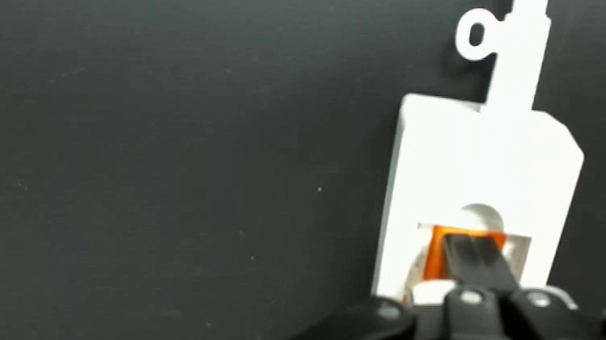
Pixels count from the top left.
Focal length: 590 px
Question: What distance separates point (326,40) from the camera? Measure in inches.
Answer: 7.4 in.

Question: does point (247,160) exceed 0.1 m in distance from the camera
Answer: Yep.

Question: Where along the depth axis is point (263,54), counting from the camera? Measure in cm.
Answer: 19.2 cm.

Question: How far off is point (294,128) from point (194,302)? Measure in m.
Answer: 0.082 m.

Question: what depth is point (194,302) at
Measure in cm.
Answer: 23.0 cm.

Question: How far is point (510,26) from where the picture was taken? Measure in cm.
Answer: 17.0 cm.

